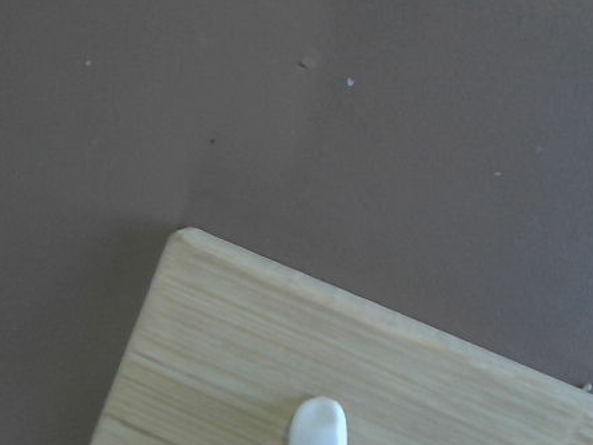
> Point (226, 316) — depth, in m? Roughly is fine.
About 0.19 m.
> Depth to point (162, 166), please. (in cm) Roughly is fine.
The depth is 21 cm.
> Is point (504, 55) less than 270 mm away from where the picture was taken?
Yes
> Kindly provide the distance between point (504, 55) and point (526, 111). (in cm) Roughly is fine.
I'd say 2 cm.
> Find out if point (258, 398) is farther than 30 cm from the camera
No
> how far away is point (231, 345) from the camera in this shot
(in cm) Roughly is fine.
The camera is 19 cm from point (231, 345).
